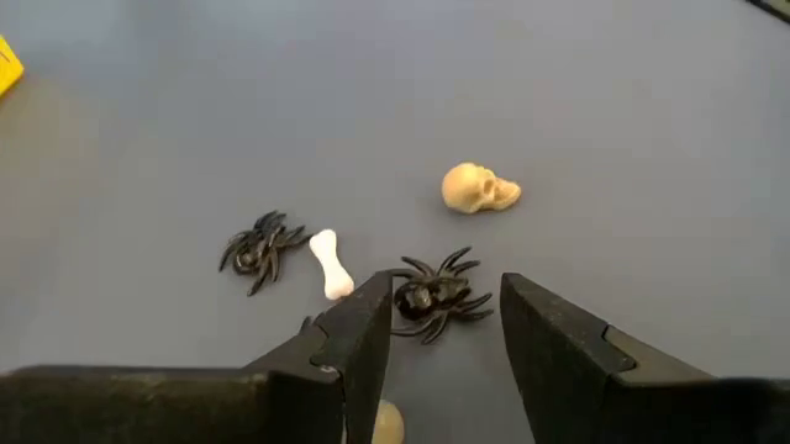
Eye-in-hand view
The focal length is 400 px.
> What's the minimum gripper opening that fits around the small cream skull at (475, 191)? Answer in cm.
Roughly 1.4 cm.
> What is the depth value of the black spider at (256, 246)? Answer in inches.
The camera is 5.6 in from the black spider at (256, 246).
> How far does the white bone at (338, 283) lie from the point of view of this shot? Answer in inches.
Maybe 4.9 in.
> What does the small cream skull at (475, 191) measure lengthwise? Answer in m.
around 0.026 m
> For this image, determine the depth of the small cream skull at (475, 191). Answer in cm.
Close to 12.8 cm.
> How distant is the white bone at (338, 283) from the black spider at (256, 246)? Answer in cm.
3.7 cm or so.
